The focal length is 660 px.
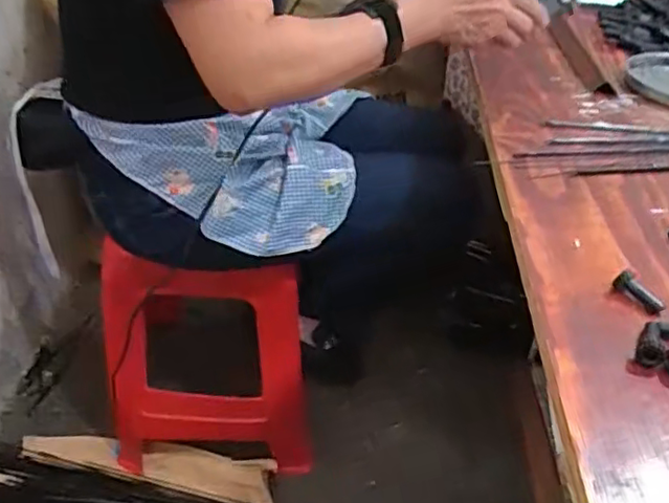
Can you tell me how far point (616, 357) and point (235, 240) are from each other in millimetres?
508

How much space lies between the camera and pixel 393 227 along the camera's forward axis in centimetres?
92.8

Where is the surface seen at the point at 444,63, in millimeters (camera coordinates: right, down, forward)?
(212, -361, 1258)

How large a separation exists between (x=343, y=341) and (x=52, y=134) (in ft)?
1.93

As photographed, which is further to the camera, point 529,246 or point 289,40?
point 289,40

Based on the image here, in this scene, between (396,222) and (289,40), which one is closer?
(289,40)

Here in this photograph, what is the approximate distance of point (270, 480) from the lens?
118.3 cm

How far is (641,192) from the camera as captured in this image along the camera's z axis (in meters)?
0.61

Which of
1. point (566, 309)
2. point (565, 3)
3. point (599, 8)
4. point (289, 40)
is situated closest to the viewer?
point (566, 309)

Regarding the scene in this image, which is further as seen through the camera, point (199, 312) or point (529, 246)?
point (199, 312)

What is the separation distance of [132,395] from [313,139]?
1.701 feet

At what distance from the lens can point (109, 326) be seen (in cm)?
107.1

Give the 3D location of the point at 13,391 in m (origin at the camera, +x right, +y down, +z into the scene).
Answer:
(-0.632, 0.275, 1.291)

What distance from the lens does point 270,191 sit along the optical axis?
2.737 feet

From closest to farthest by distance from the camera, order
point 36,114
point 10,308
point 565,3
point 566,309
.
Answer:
point 566,309
point 565,3
point 36,114
point 10,308

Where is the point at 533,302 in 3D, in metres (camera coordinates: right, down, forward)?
(0.149, 0.038, 0.488)

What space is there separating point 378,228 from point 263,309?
0.22m

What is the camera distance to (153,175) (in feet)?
2.67

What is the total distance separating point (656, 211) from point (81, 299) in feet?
4.15

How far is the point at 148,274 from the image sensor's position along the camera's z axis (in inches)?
37.20

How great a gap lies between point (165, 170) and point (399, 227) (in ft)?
1.08

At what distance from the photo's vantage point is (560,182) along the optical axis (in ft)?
2.01

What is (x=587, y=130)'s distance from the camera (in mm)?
698
